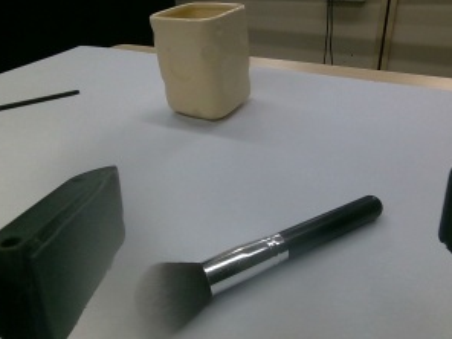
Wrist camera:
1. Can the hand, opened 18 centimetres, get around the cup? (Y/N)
Y
